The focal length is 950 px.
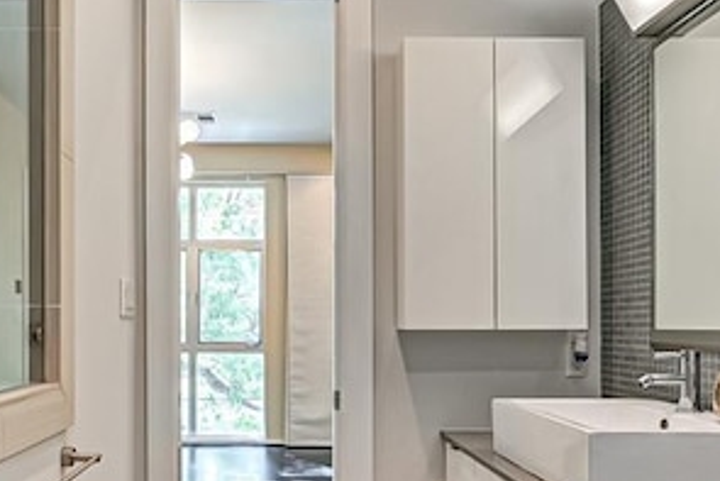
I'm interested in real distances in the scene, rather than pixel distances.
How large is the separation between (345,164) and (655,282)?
99cm

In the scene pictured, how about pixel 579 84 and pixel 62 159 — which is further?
pixel 579 84

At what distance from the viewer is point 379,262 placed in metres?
3.04

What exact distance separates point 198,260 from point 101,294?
572 cm

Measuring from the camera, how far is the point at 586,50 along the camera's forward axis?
3.17 metres

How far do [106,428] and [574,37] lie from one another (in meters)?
1.92

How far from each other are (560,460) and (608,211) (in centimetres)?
125

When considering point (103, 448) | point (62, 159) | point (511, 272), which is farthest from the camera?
point (511, 272)

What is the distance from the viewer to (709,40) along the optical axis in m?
2.45

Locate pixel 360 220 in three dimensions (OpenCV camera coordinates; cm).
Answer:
(0, -6, 303)

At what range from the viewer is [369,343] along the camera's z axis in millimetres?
3005

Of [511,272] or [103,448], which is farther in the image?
[511,272]

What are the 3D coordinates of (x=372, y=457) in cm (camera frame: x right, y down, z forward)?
(4, 69, 301)

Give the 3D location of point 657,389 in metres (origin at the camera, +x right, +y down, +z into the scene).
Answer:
(0.82, 0.41, 2.70)

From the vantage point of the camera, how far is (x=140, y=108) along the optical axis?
297 cm

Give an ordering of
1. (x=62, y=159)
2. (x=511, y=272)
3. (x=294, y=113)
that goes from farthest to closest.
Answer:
1. (x=294, y=113)
2. (x=511, y=272)
3. (x=62, y=159)

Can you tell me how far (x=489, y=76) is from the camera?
2.96 m

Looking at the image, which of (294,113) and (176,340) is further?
(294,113)

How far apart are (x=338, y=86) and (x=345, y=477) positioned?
124cm

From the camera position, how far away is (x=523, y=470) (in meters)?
2.28

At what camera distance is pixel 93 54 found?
230 centimetres

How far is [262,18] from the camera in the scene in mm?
4714

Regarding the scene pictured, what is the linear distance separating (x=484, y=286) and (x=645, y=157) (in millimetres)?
588
